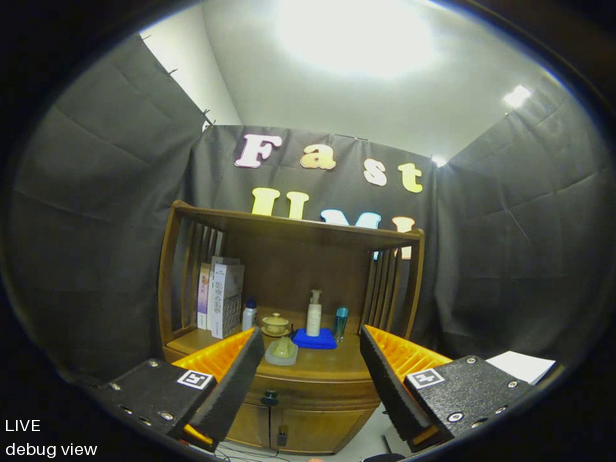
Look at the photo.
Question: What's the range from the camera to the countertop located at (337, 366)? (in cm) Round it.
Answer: 40cm

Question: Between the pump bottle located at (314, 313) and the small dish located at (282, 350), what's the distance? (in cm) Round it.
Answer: 21cm

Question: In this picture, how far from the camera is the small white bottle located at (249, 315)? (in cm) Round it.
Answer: 56cm

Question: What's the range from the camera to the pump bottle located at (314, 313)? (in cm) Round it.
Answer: 61cm

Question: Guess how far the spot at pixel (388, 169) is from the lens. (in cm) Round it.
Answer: 133cm

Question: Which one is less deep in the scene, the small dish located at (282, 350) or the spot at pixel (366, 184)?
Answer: the small dish located at (282, 350)

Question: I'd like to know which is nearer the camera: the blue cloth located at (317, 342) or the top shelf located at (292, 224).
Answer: the top shelf

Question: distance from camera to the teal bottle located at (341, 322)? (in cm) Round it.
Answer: 59cm

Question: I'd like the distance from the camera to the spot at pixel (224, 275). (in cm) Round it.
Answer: 51cm

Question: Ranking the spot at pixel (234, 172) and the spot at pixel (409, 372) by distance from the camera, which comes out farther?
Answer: the spot at pixel (234, 172)

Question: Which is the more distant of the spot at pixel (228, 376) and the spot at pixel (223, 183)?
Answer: the spot at pixel (223, 183)

